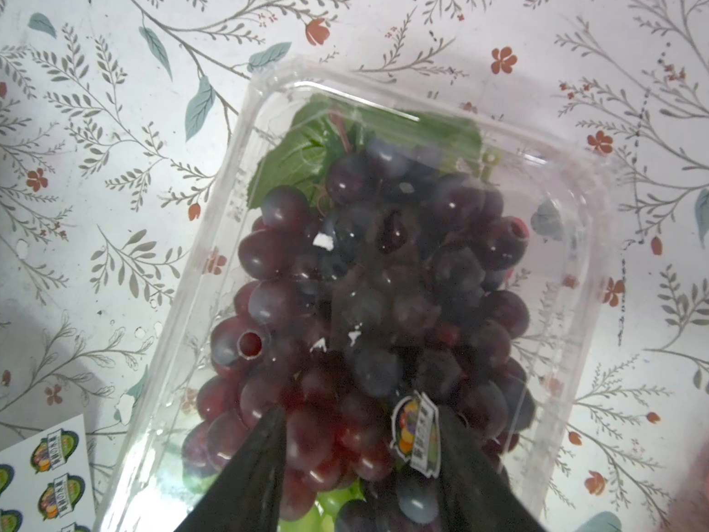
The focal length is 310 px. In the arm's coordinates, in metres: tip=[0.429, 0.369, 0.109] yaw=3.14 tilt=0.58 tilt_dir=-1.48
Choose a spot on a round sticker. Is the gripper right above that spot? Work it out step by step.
Round sticker: at (414, 432)
Going straight down, the gripper lands at: (362, 408)
Gap right in the picture ≈ 0.018 m
Gap up in the picture ≈ -0.005 m
Picture right, in the arm's axes = (cos(yaw), sin(yaw)) = (cos(3.14), sin(3.14)) = (-1.000, 0.002)
Picture up, in the arm's axes = (-sin(yaw), cos(yaw)) = (-0.002, -1.000)
Move = gap right · picture right + gap up · picture up = 0.018 · (-1.000, 0.002) + (-0.005) · (-0.002, -1.000) = (-0.018, 0.005) m
New position = tip + move = (0.429, 0.369) + (-0.018, 0.005) = (0.411, 0.374) m
Length of the move = √((-0.018)² + 0.005²) = 0.019 m
Lined up (within 0.02 m)? 0.019 < 0.02, so yes
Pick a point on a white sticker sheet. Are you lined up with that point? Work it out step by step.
White sticker sheet: at (17, 476)
Going straight down, the gripper lands at: (362, 408)
Gap right in the picture ≈ -0.216 m
Gap up in the picture ≈ -0.067 m
Picture right, in the arm's axes = (cos(yaw), sin(yaw)) = (cos(3.14), sin(3.14)) = (-1.000, 0.002)
Picture up, in the arm's axes = (-sin(yaw), cos(yaw)) = (-0.002, -1.000)
Move = gap right · picture right + gap up · picture up = -0.216 · (-1.000, 0.002) + (-0.067) · (-0.002, -1.000) = (0.216, 0.067) m
New position = tip + move = (0.429, 0.369) + (0.216, 0.067) = (0.645, 0.436) m
Length of the move = √(0.216² + 0.067²) = 0.226 m
Lined up (within 0.02 m)? 0.226 ≥ 0.02, so no
